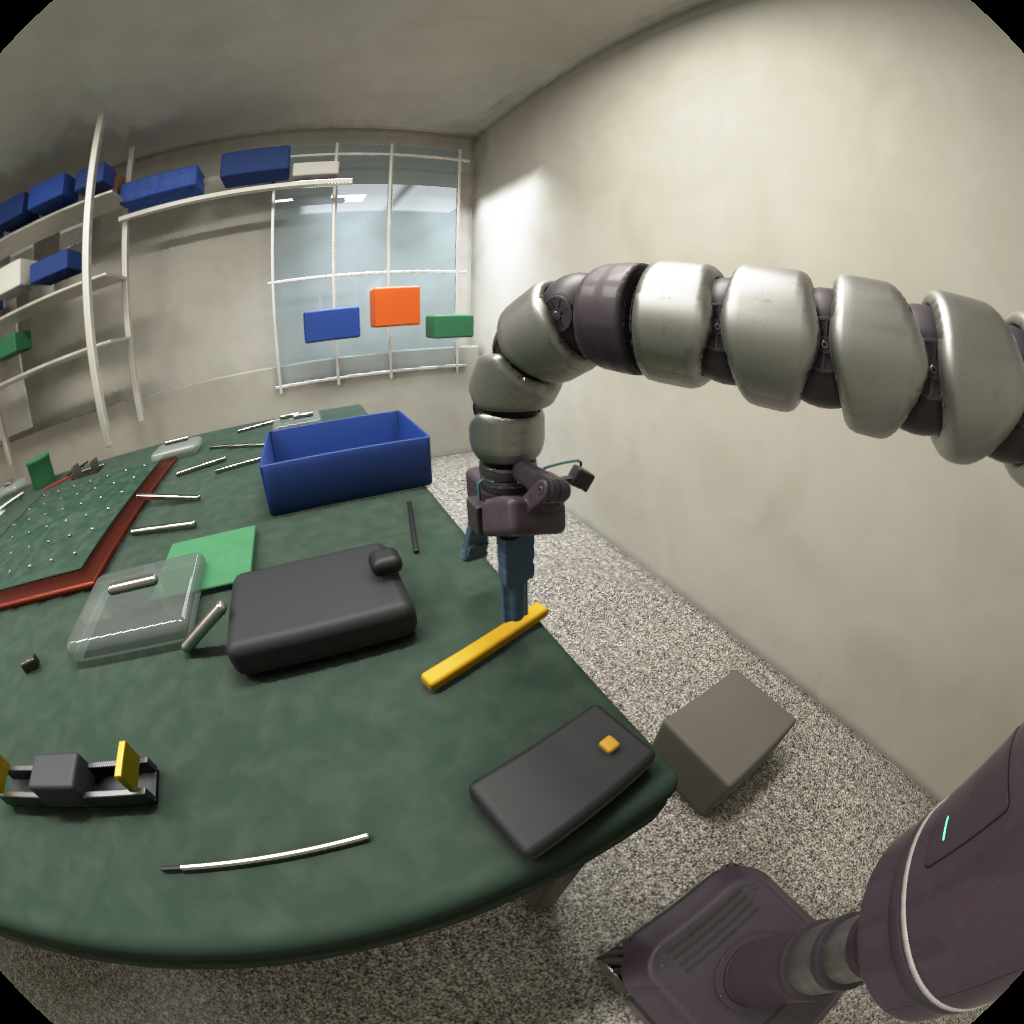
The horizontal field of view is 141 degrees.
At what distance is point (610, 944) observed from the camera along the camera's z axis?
572mm

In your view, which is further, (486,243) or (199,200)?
(486,243)

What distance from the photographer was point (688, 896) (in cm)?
57.4

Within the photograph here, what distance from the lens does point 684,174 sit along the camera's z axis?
3.885 ft

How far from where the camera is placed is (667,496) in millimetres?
1781

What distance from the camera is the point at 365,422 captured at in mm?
1195

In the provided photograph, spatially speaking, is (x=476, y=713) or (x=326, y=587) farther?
(x=326, y=587)

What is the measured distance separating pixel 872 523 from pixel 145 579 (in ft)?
5.987

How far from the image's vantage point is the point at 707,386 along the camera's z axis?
1452mm

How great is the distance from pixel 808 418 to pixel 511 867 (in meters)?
1.425

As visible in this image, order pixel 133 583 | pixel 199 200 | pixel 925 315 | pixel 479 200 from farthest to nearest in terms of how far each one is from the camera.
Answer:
1. pixel 479 200
2. pixel 199 200
3. pixel 133 583
4. pixel 925 315

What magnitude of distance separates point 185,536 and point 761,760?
1.605m

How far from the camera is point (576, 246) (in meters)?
1.889

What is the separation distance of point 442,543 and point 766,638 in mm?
1374

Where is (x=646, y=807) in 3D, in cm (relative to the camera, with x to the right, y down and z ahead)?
(14.3, 31.3, 34.6)

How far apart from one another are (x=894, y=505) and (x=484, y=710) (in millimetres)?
1283

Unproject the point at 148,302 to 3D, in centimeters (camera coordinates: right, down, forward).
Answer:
(-263.2, -151.7, 190.0)

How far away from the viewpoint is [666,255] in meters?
1.425

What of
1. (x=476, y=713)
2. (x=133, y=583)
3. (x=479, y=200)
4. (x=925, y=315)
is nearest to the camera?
(x=925, y=315)

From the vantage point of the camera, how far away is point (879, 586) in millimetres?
944

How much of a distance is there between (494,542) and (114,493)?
1.786 metres

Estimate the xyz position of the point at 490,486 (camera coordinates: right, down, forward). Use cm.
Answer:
(-2.3, -2.7, 43.6)

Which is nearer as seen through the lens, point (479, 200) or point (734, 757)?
point (734, 757)
